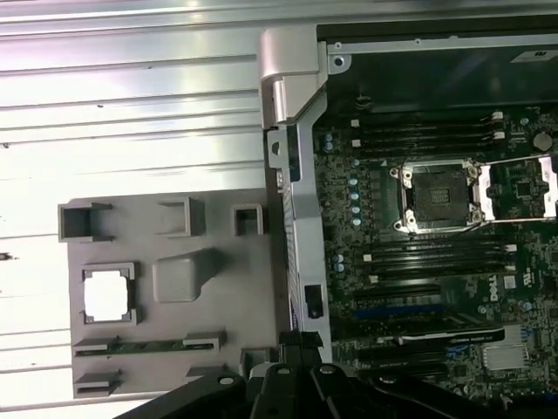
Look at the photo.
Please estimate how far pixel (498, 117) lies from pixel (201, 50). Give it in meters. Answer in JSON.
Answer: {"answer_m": 0.322}
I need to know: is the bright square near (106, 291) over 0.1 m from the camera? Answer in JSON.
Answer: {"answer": true}
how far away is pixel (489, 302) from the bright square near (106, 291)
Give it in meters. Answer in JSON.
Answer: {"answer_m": 0.397}
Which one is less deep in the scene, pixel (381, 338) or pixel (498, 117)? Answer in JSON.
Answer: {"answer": "pixel (381, 338)"}
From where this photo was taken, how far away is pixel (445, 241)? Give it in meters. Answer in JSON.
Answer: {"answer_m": 0.359}
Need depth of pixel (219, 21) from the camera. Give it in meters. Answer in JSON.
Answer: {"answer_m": 0.383}
